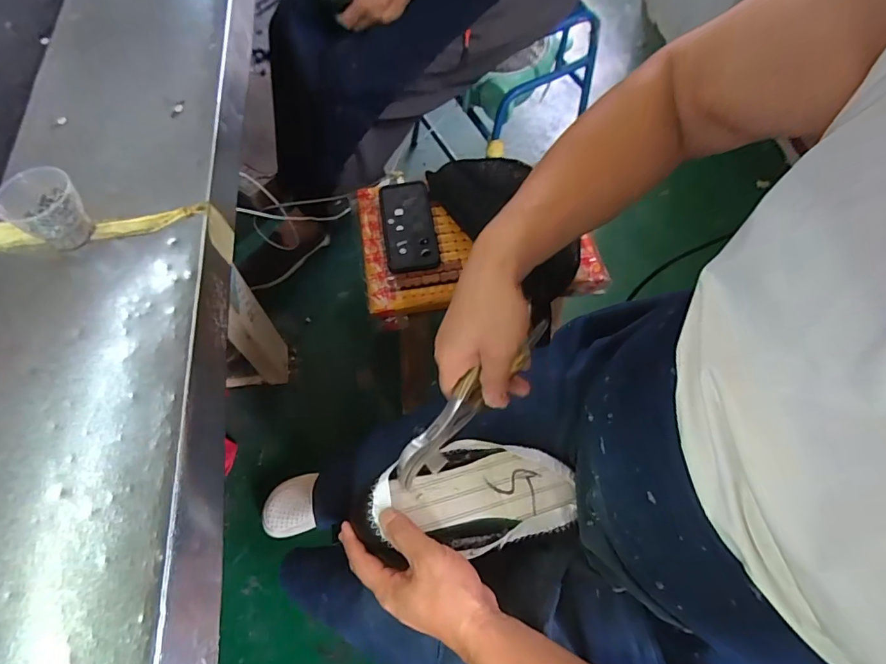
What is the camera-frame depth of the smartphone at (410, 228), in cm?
72.7
